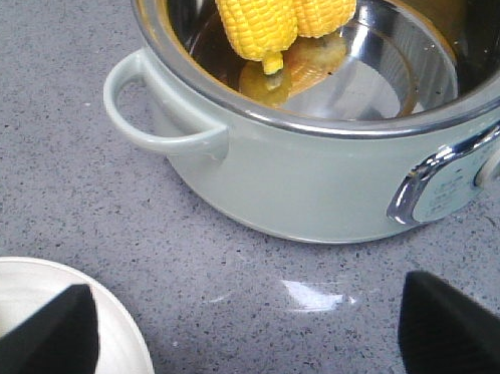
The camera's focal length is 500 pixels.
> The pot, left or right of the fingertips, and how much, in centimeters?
right by 6.3
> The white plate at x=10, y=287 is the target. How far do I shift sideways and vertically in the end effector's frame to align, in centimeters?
left by 14.5, then down by 10.0
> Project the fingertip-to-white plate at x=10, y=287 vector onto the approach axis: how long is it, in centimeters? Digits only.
16.5
